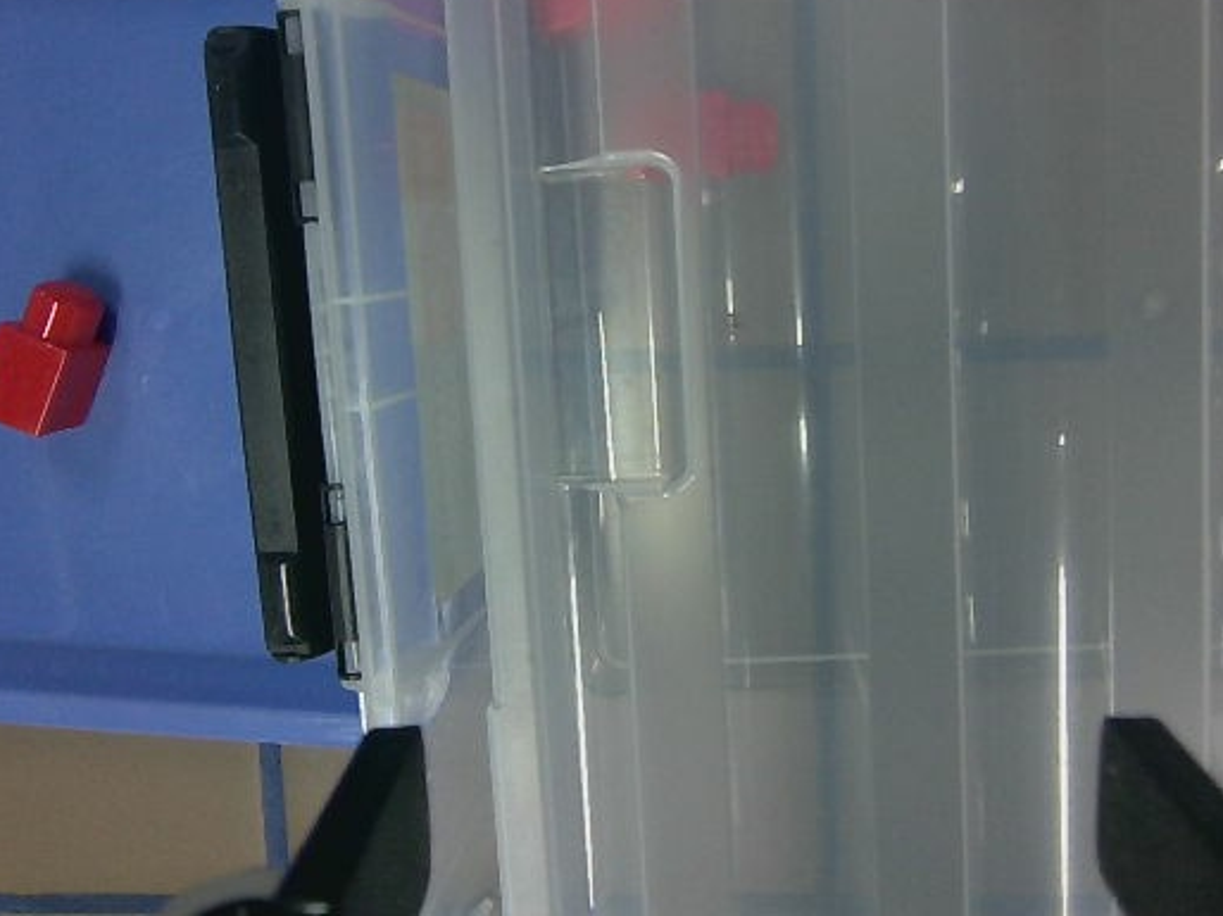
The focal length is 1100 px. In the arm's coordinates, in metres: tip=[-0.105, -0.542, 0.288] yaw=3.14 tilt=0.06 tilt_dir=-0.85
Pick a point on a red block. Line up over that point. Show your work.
Red block: pixel (41, 369)
Where the gripper would land: (735, 443)
Offset right in the image: about -0.268 m
Offset up in the image: about 0.037 m
Image right, in the arm's axes = (cos(yaw), sin(yaw)) = (cos(3.14), sin(3.14)) = (-1.000, 0.002)
Image up, in the arm's axes = (-sin(yaw), cos(yaw)) = (-0.002, -1.000)
Move = offset right * image right + offset up * image up = -0.268 * (-1.000, 0.002) + 0.037 * (-0.002, -1.000) = (0.268, -0.038) m
New position = tip + move = (-0.105, -0.542) + (0.268, -0.038) = (0.163, -0.580) m
Distance to move = sqrt(0.268^2 + (-0.038)^2) = 0.271 m
Lined up before moving (within 0.02 m)? 0.271 >= 0.02, so no
